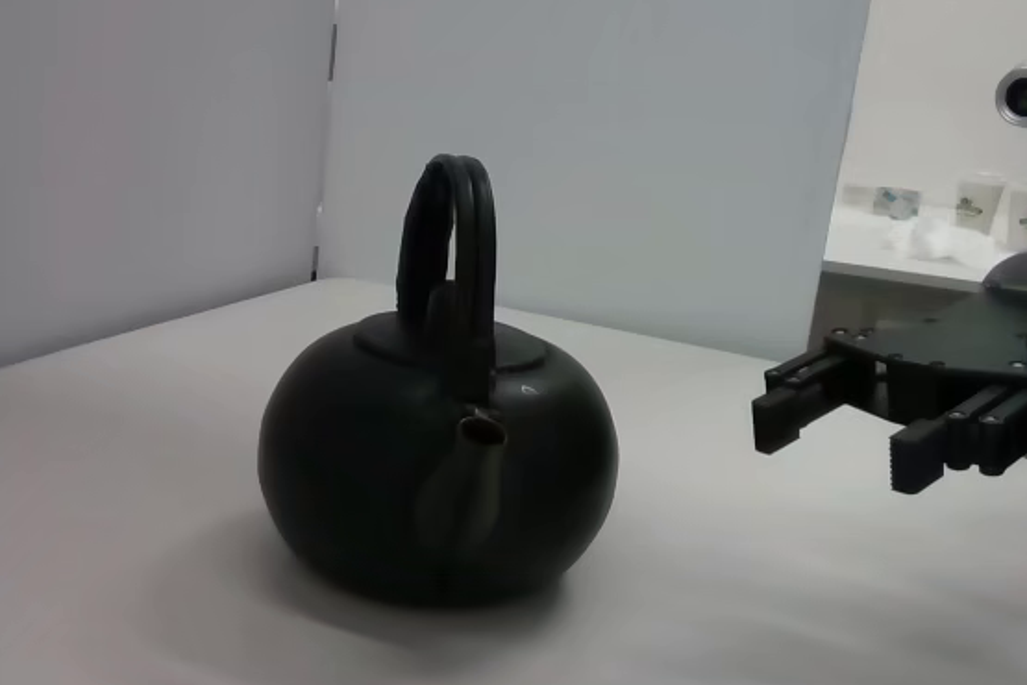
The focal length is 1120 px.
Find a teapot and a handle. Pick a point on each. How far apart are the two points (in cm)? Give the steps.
Teapot: pixel (441, 450), depth: about 35.9 cm
Handle: pixel (469, 200), depth: about 37.6 cm
Offset across the image: about 8.1 cm
Depth offset = 37.6 - 35.9 = 1.7 cm
Distance = sqrt(offset across the image^2 + depth offset^2) = sqrt(8.1^2 + 1.7^2) = 8.3 cm
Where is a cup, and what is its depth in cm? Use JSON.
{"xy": [979, 193], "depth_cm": 205.5}
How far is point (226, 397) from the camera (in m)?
0.60
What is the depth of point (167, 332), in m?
0.71
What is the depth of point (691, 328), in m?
0.85
